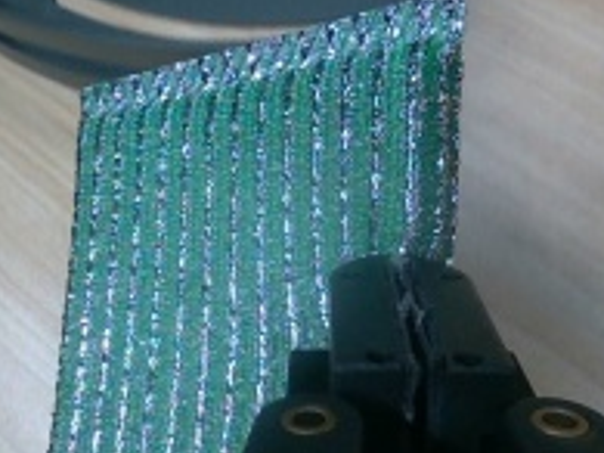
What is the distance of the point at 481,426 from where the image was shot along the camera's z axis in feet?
0.25

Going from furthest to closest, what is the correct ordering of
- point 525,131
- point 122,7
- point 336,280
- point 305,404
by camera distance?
1. point 122,7
2. point 525,131
3. point 336,280
4. point 305,404

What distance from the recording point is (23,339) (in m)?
0.21

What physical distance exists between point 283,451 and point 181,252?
78 millimetres

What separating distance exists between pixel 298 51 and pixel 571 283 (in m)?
0.10

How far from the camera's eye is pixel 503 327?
0.616ft

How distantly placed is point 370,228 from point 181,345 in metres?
0.04

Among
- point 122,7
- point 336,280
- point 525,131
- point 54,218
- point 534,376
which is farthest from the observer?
point 122,7

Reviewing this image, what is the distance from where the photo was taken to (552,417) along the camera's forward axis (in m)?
0.07

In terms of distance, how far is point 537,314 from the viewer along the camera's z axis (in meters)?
0.19

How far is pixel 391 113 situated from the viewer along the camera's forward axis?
12.7 centimetres

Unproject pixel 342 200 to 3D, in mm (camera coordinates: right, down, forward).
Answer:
(8, -5, 128)

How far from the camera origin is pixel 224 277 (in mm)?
134

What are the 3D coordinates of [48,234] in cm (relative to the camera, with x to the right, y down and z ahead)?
(-8.3, 0.3, 22.5)

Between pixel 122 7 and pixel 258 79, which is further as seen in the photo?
pixel 122 7

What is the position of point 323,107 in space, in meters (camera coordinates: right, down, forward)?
(0.004, -0.023, 0.134)

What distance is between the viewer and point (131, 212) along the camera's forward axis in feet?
0.48

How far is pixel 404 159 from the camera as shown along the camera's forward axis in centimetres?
12.5

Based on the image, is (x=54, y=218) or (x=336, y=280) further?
(x=54, y=218)

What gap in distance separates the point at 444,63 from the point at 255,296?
0.06 m

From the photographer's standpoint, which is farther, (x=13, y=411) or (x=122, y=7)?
(x=122, y=7)

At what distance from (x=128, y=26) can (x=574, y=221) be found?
0.536ft

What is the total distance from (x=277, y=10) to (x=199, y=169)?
0.365ft
